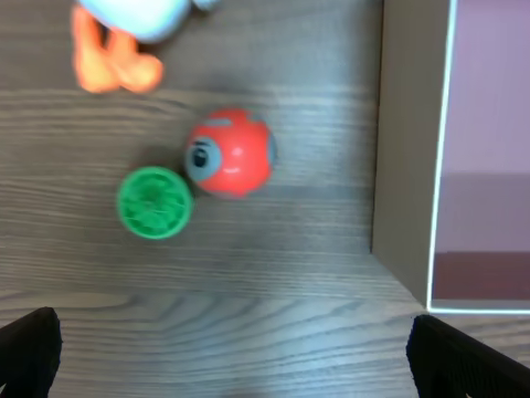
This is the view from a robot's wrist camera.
**Question:** Suppose the picture is reflected across a vertical line. Would the plush duck then sit to the right or left of the red ball? Format: JSON
**Answer:** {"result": "right"}

**Question:** Measuring each object's horizontal distance from the right edge of the image, which is closer, the red ball or the plush duck? Format: JSON
**Answer:** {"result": "the red ball"}

**Question:** Would the plush duck have a bigger row number than the red ball in an image array where row 0 is the top? Format: JSON
**Answer:** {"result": "no"}

